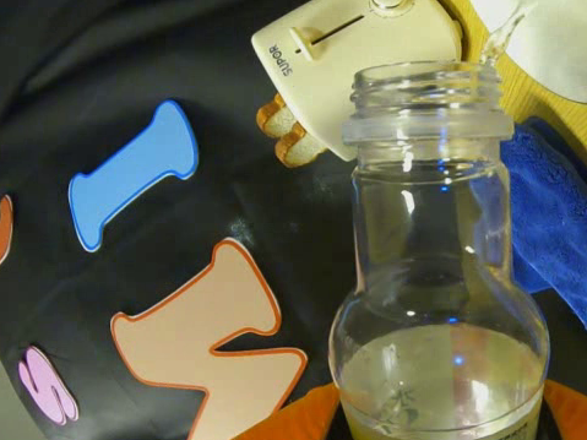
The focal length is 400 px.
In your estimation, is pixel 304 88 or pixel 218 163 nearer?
pixel 304 88

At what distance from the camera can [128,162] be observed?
720 mm

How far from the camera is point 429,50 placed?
356 mm

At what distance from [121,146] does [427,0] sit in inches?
24.76

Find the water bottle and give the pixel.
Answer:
(440,347)

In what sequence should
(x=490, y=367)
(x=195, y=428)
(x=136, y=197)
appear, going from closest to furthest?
(x=490, y=367) → (x=195, y=428) → (x=136, y=197)

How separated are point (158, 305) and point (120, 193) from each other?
0.248 metres

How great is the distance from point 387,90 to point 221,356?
0.597 m

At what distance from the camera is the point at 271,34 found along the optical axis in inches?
14.49

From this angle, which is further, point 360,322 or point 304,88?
point 304,88

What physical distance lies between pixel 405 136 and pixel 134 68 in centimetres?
84.1

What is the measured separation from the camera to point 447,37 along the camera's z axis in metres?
0.345

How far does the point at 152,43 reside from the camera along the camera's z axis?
29.26 inches

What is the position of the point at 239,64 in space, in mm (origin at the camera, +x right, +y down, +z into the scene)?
(-123, -319, 686)

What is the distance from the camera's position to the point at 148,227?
0.681 meters

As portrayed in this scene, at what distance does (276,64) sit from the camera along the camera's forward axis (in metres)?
0.368

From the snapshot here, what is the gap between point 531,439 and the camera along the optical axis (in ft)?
0.271

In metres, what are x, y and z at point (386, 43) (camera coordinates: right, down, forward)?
(0.078, -0.200, 0.350)
